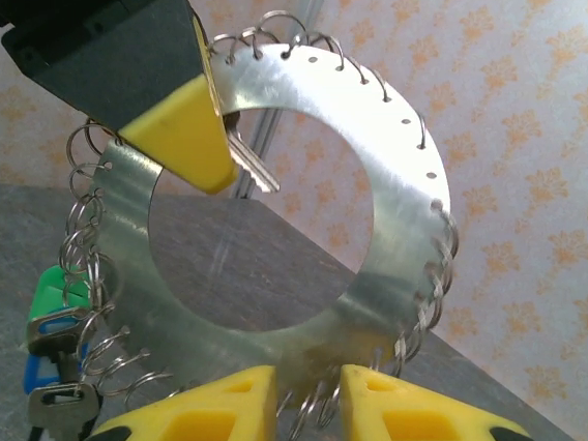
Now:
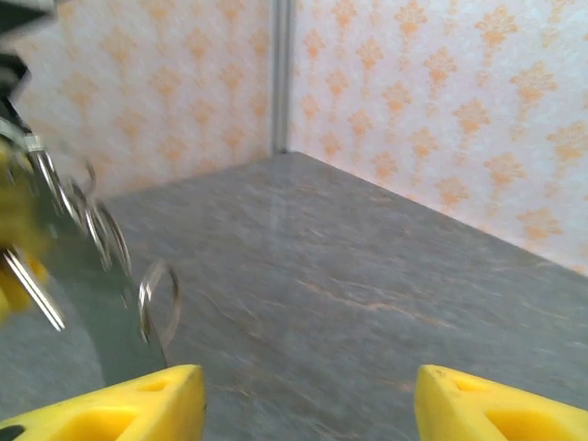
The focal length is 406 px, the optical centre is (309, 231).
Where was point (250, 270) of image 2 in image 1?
[196, 295]
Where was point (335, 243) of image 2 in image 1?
[282, 293]
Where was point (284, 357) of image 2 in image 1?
hidden
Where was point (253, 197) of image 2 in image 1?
[210, 229]
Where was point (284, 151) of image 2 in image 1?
[245, 197]
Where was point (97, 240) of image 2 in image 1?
moved
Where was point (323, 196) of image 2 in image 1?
[276, 247]
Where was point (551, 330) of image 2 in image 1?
hidden
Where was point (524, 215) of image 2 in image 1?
[450, 311]
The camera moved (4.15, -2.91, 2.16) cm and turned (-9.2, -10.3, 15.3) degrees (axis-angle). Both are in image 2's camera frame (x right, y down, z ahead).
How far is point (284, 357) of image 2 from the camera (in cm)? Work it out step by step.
Same point in image 1: hidden, so can't triangulate
Depth ≈ 39.3 cm
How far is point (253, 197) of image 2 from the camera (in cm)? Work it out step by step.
Same point in image 1: (210, 229)
Lens distortion: small
Without the rotation = (210, 229) rotated by (9.2, 10.3, -15.3) degrees = (278, 181)
Shift in x = 278 − 253 = 25 px
Pixels from centre = 278 − 309 = -31 px
Depth = (focal length × move right − pixels from centre × move ahead) ÷ shift = (406 × 4.15 − (-31) × 2.16) ÷ 25 = (1684.9 − (-66.96)) ÷ 25 = 1751.86 ÷ 25 = 70.1 cm
